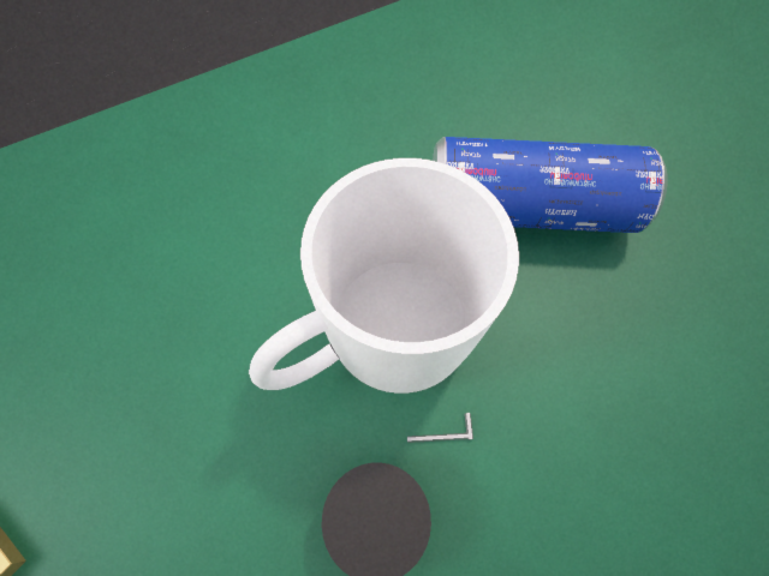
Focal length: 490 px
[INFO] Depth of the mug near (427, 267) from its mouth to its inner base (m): 0.098
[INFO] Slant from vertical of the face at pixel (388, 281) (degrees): 90
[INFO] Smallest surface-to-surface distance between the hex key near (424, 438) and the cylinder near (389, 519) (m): 0.015
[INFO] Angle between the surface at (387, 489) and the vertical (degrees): 90
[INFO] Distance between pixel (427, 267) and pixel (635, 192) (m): 0.127
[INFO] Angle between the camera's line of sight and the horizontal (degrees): 68
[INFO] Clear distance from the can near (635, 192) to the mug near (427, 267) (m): 0.018
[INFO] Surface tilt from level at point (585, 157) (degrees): 6
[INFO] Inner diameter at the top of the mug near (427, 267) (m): 0.083
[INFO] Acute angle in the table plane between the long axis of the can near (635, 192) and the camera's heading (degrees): 88
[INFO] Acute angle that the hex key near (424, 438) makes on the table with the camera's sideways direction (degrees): 3
